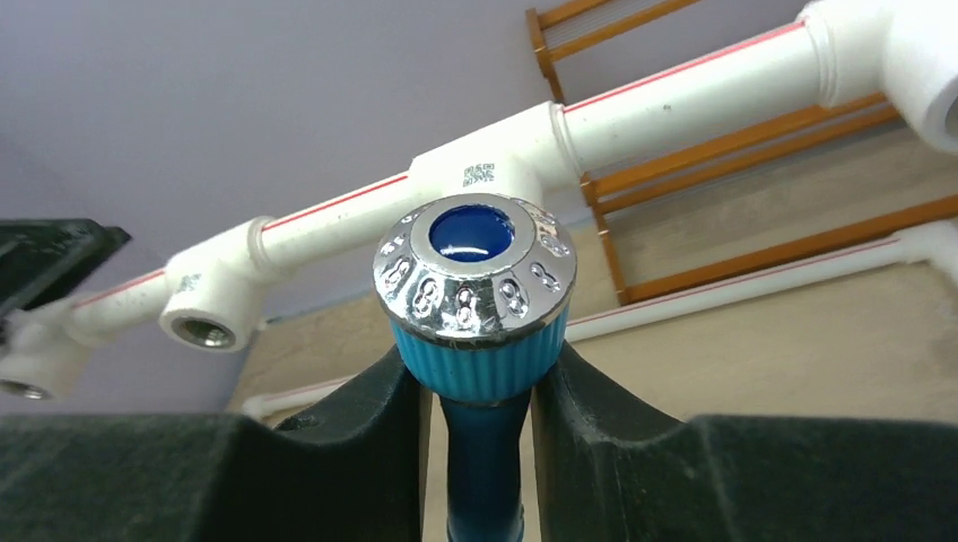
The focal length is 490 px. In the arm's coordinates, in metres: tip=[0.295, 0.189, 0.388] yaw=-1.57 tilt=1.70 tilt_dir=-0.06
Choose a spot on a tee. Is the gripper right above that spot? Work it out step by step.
Tee: at (486, 181)
Where the gripper would land: below the picture
Error right in the picture ~ 0.012 m
Error up in the picture ~ 0.045 m
Picture right, in the arm's axes = (cos(yaw), sin(yaw)) = (cos(-1.57), sin(-1.57)) = (0.001, -1.000)
Picture up, in the arm's axes = (-sin(yaw), cos(yaw)) = (1.000, 0.001)
Move = error right * picture right + error up * picture up = 0.012 * (0.001, -1.000) + 0.045 * (1.000, 0.001) = (0.045, -0.012) m
Goal = tip + move = (0.295, 0.189) + (0.045, -0.012) = (0.340, 0.177) m
Distance to move = sqrt(0.045**2 + (-0.012)**2) = 0.047 m
Lined up (within 0.02 m)? 0.047 >= 0.02, so no
